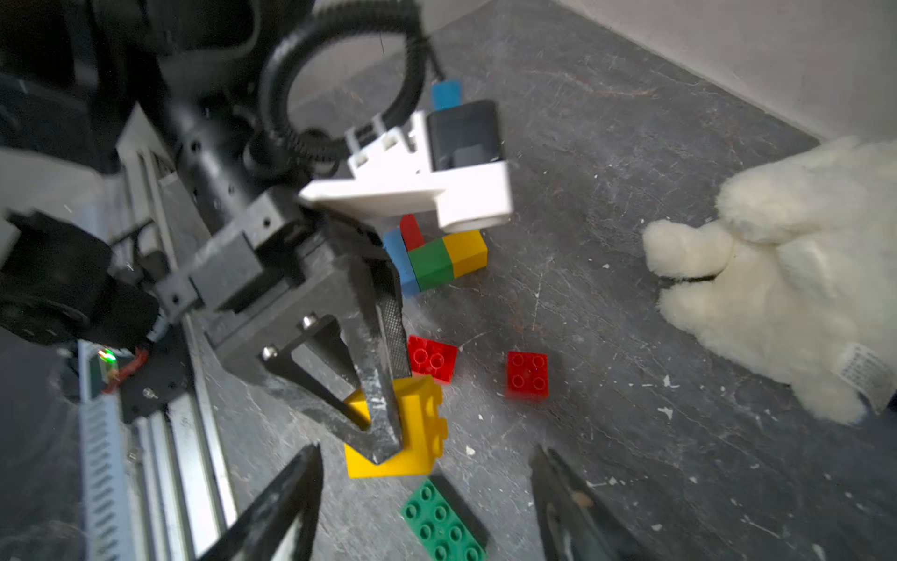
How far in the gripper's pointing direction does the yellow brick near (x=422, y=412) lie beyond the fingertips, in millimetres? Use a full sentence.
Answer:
The forward offset of the yellow brick near (x=422, y=412) from the gripper's fingertips along the approach axis is 36 millimetres.
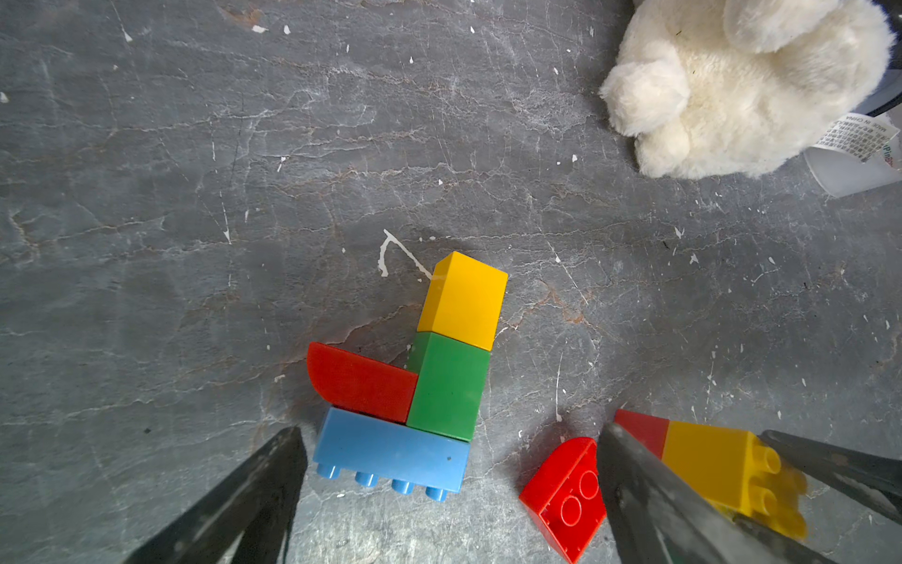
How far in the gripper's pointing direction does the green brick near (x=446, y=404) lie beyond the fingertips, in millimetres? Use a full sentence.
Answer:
The forward offset of the green brick near (x=446, y=404) from the gripper's fingertips along the approach axis is 39 millimetres.
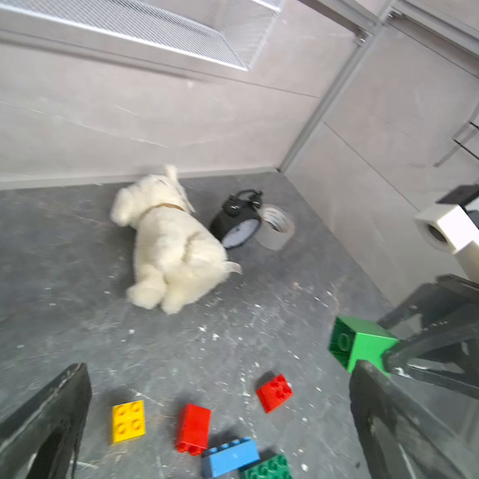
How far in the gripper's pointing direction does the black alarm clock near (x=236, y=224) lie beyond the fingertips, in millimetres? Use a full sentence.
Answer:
The forward offset of the black alarm clock near (x=236, y=224) from the gripper's fingertips along the approach axis is 388 millimetres.
